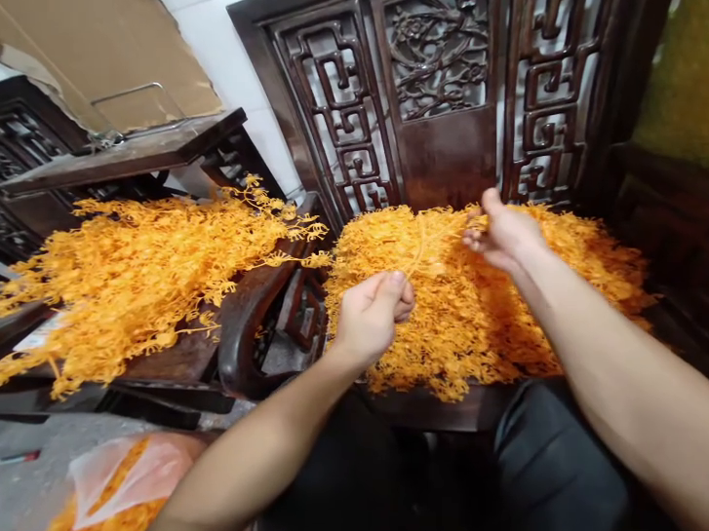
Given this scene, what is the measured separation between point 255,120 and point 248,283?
0.475 meters

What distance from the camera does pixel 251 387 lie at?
351 mm

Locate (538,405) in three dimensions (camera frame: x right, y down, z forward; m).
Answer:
(0.180, 0.180, 0.318)

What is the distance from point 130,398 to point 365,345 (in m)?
0.690

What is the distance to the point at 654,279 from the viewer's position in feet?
1.705

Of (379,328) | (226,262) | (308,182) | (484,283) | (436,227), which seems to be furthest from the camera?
(308,182)

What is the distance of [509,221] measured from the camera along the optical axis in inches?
13.66

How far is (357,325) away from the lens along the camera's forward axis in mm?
271

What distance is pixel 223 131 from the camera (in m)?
0.453

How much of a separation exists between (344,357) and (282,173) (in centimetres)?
61.4

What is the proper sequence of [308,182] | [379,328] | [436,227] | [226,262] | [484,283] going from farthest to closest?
[308,182] → [436,227] → [484,283] → [226,262] → [379,328]

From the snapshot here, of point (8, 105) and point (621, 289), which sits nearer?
point (621, 289)

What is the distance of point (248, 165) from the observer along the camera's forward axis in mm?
577

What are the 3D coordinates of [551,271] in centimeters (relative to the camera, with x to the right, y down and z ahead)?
(19.7, 0.8, 31.7)

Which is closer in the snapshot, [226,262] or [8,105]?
[226,262]

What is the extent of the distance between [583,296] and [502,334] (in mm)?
227

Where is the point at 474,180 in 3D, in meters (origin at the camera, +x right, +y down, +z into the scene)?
(0.236, -0.221, 0.599)

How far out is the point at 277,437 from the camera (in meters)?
0.281

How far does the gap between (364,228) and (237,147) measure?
0.299 meters

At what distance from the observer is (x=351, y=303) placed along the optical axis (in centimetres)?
28.4

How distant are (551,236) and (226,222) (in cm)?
53.8

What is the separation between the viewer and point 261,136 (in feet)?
2.083

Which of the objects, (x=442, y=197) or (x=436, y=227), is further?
(x=442, y=197)
